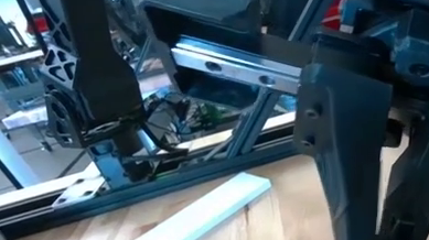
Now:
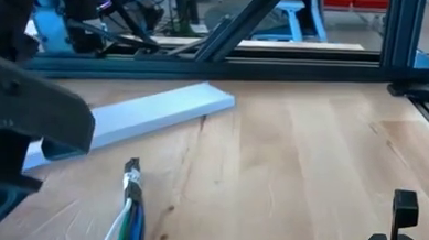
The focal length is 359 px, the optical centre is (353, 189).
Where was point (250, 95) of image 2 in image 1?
[283, 172]
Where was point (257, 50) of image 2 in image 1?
[279, 129]
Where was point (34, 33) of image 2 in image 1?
[101, 175]
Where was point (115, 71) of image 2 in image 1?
[166, 185]
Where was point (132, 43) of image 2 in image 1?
[174, 157]
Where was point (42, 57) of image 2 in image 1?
[109, 194]
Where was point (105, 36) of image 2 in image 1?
[152, 160]
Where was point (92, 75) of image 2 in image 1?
[149, 195]
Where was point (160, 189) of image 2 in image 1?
out of view
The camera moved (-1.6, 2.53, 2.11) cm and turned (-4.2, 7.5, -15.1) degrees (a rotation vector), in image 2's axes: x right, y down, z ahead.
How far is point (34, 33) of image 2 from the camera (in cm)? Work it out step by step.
Match in image 1: (101, 175)
Lens distortion: small
Without the rotation = (101, 175) rotated by (4.2, -7.5, 15.1) degrees = (38, 66)
Shift in y = 66 - 33 = 33 px
Pixels from centre = 66 - 189 = -123 px
Depth = (focal length * move down - pixels from centre * move ahead) / shift = (359 * 2.53 - (-123) * 2.11) / 33 = (908.27 - (-259.53)) / 33 = 1167.8 / 33 = 35.4 cm
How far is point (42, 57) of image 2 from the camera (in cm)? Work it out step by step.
Match in image 1: (109, 194)
Lens distortion: small
Without the rotation = (109, 194) rotated by (4.2, -7.5, 15.1) degrees = (43, 89)
Shift in y = 89 - 57 = 32 px
Pixels from centre = 89 - 189 = -100 px
Depth = (focal length * move down - pixels from centre * move ahead) / shift = (359 * 2.53 - (-100) * 2.11) / 32 = (908.27 - (-211)) / 32 = 1119.27 / 32 = 35.0 cm
